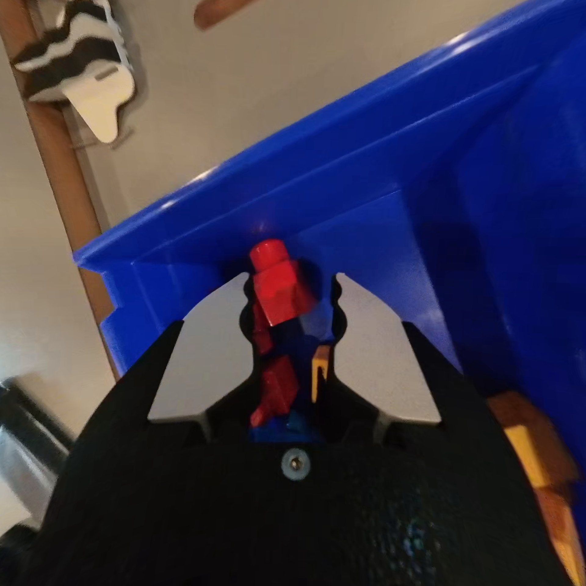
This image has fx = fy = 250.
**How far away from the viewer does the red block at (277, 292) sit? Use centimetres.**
That's 16.6 centimetres.

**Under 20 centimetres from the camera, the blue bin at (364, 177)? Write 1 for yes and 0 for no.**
1

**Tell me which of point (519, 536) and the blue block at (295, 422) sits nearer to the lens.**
Point (519, 536), by the look of it.

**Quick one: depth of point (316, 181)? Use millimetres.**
Its depth is about 119 millimetres.

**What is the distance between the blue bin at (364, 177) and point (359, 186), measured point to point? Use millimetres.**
Roughly 10 millimetres.

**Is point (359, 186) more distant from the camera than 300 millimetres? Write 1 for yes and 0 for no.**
0

